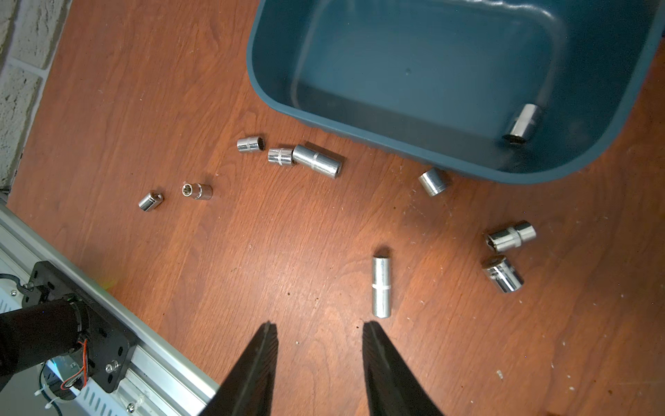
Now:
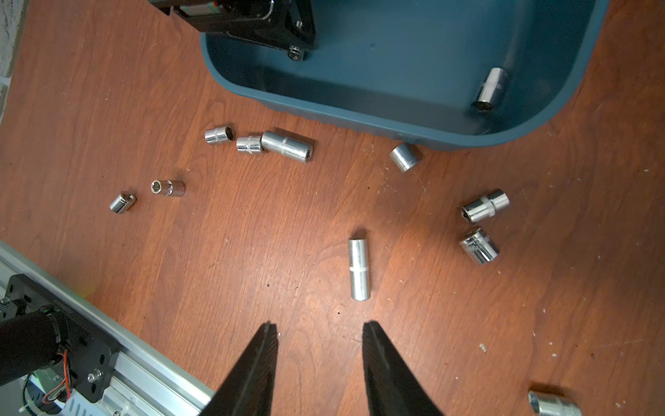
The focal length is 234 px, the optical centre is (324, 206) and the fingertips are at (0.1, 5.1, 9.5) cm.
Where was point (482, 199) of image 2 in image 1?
[509, 229]
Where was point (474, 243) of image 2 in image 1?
[498, 272]
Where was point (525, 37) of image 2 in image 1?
[560, 77]
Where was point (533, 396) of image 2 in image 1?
out of view
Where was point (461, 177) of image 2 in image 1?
[487, 206]
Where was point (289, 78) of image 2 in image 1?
[322, 97]
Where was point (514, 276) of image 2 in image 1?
[536, 307]
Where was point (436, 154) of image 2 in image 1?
[464, 180]
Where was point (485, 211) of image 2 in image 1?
[511, 242]
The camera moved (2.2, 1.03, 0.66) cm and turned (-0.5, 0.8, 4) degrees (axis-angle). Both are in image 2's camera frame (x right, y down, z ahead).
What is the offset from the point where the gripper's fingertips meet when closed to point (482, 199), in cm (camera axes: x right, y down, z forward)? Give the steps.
In image 1: (509, 229)
Lens distortion: small
Corrected for the turn = (509, 229) rotated by (0.5, -0.8, -4) degrees = (505, 214)
Shift in x = 505 - 482 = 23 px
Pixels from centre = 505 - 324 = 181 px
Depth = (focal length * move right - pixels from centre * move ahead) / shift = (234 * 2.2 - 181 * 0.66) / 23 = (514.8 - 119.46) / 23 = 395.34 / 23 = 17.2 cm
Right of the camera = (x - centre x) * depth / focal length = (482 - 324) * 17.2 / 234 = 11.6 cm
Down from the camera = (y - centre y) * depth / focal length = (199 - 206) * 17.2 / 234 = -0.5 cm
From the fingertips = (right, down, depth) - fingertips = (11.6, -0.5, 17.2) - (0.1, 5.1, 9.5) = (11.5, -5.6, 7.7) cm
Between the fingers? no
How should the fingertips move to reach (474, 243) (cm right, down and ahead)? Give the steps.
In image 1: (498, 272)
Lens distortion: small
Corrected for the turn = (498, 272) rotated by (0.5, -0.8, -4) degrees = (497, 257)
Shift in x = 497 - 474 = 23 px
Pixels from centre = 497 - 324 = 173 px
Depth = (focal length * move right - pixels from centre * move ahead) / shift = (234 * 2.2 - 173 * 0.66) / 23 = (514.8 - 114.18) / 23 = 400.62 / 23 = 17.4 cm
Right of the camera ~ 11.2 cm
Down from the camera ~ 2.6 cm
From the fingertips = (right, down, depth) - fingertips = (11.2, 2.6, 17.4) - (0.1, 5.1, 9.5) = (11.1, -2.5, 7.9) cm
Between the fingers? no
